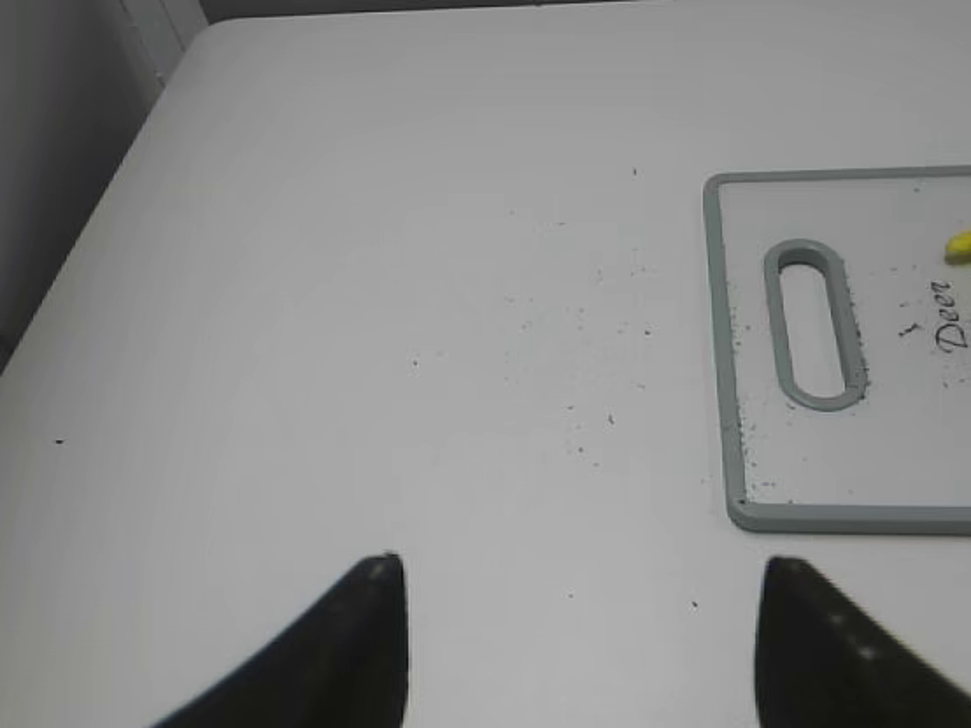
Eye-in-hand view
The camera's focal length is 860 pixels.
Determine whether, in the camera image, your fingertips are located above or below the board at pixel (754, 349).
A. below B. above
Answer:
A.
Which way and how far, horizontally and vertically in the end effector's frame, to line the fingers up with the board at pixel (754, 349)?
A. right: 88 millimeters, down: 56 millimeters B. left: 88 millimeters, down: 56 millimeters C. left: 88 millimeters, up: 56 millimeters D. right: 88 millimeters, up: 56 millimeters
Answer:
A.
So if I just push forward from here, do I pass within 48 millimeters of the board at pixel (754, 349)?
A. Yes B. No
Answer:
B.
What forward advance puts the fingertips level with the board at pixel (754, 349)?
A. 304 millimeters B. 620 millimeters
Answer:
A.
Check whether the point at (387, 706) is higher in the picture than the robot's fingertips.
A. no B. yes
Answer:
A.
